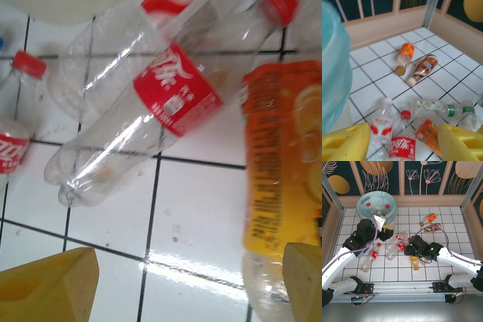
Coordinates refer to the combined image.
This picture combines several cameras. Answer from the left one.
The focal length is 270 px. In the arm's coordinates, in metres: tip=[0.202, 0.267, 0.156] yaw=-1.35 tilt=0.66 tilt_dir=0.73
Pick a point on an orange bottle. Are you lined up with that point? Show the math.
Orange bottle: at (286, 163)
Going straight down, the gripper lands at: (241, 222)
Error right in the image ≈ 0.032 m
Error up in the image ≈ 0.037 m
Image right, in the arm's axes = (cos(yaw), sin(yaw)) = (cos(-1.35), sin(-1.35)) = (0.219, -0.976)
Image up, in the arm's axes = (-sin(yaw), cos(yaw)) = (0.976, 0.219)
Move = error right × image right + error up × image up = 0.032 × (0.219, -0.976) + 0.037 × (0.976, 0.219) = (0.043, -0.023) m
Goal = tip + move = (0.202, 0.267) + (0.043, -0.023) = (0.245, 0.244) m
Distance to move = √(0.043² + (-0.023)²) = 0.049 m
Lined up (within 0.02 m)? 0.049 ≥ 0.02, so no
